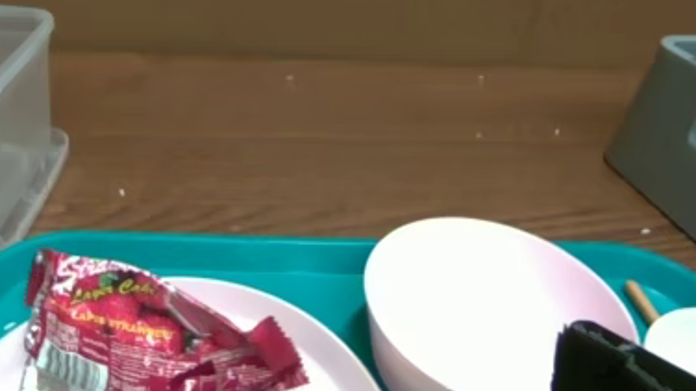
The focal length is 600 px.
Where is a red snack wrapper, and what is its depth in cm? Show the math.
Position in the image: (134, 351)
Edge pixels: (28, 324), (304, 373)
Span in pixels = sqrt((304 - 28)^2 + (373 - 324)^2) = 280 px
Physical span ≈ 11.6 cm
Distance = focal length * physical span / span in pixels = 600 * 11.6 / 280 = 24.9 cm
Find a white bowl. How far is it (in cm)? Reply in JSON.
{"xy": [480, 290], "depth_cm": 32.1}
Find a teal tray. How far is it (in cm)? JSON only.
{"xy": [308, 269], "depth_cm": 34.6}
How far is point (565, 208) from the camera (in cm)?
42.4
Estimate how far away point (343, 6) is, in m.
0.603
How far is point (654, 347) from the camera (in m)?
0.208
